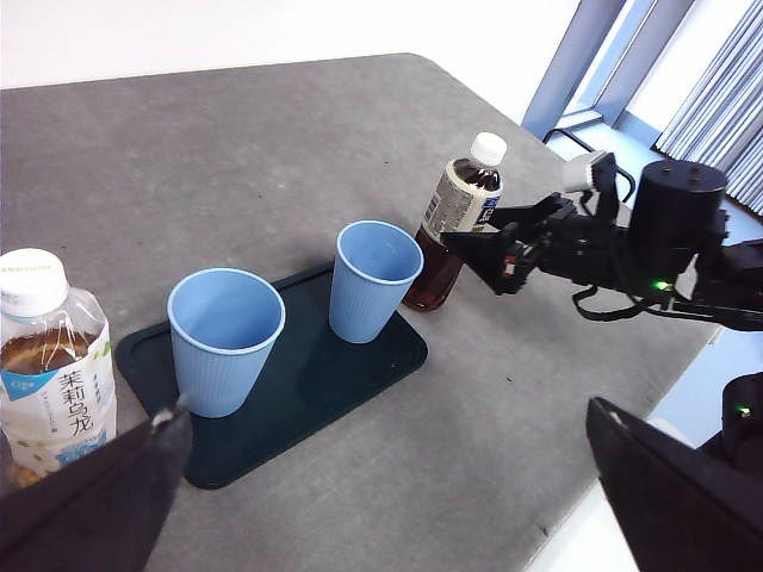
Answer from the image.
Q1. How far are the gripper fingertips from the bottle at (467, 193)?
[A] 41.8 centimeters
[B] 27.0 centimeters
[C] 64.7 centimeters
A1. [A]

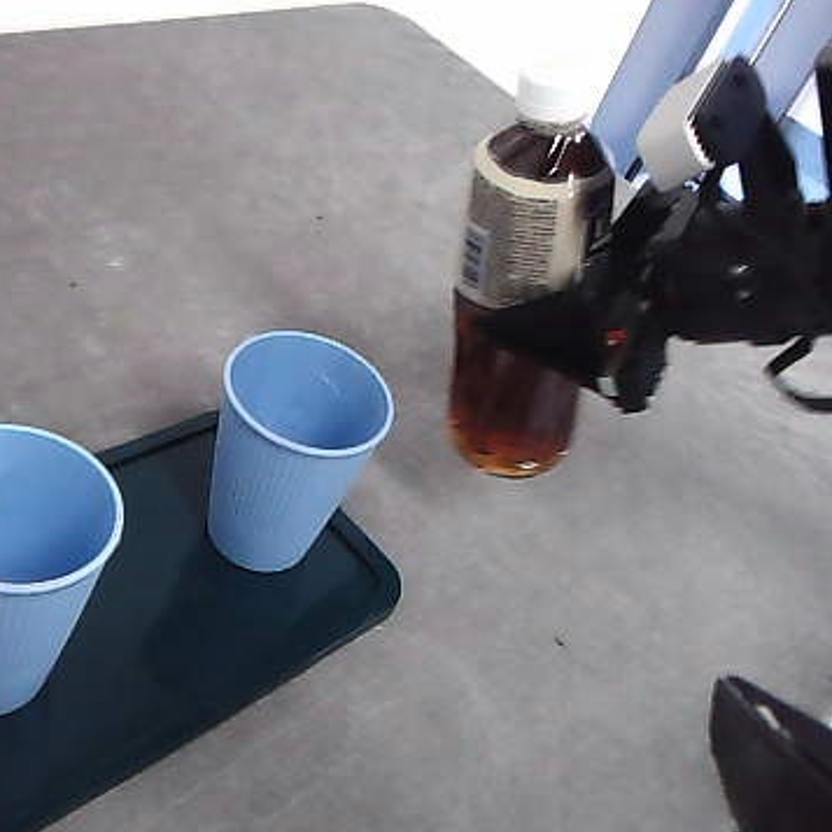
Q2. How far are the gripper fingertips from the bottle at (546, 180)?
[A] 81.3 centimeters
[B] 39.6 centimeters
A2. [B]

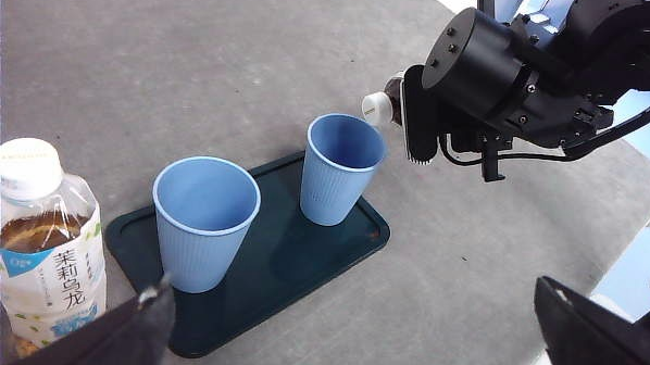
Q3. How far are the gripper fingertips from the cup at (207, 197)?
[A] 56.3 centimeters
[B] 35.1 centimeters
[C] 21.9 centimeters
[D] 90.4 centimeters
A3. [B]

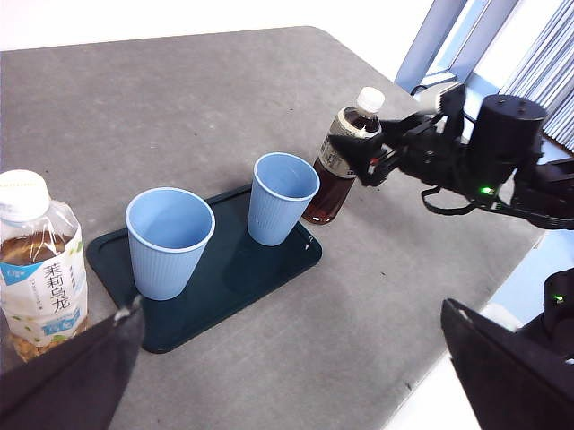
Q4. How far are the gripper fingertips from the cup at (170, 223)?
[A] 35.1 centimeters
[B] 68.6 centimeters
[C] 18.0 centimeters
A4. [A]

